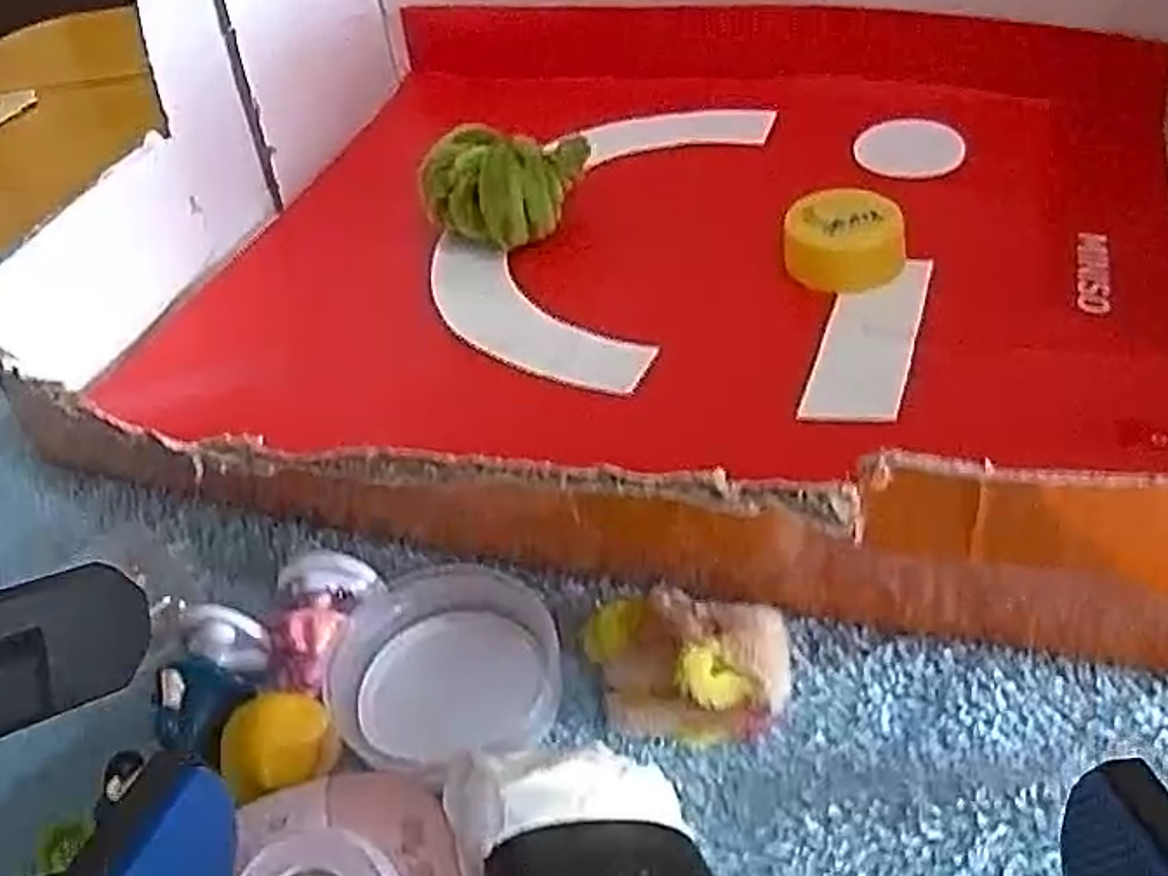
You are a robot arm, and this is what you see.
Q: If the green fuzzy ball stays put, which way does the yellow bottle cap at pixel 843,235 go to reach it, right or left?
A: left
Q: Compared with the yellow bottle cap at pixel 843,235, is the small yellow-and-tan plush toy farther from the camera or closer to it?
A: closer
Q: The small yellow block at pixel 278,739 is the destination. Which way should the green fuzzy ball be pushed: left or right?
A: left
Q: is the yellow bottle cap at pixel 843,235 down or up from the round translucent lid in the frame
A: up
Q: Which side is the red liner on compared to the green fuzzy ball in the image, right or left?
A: right
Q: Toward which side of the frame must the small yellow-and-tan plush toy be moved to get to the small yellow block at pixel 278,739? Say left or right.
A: left
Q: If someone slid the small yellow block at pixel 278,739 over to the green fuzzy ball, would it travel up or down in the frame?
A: up
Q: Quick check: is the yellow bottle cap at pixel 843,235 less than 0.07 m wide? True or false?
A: true
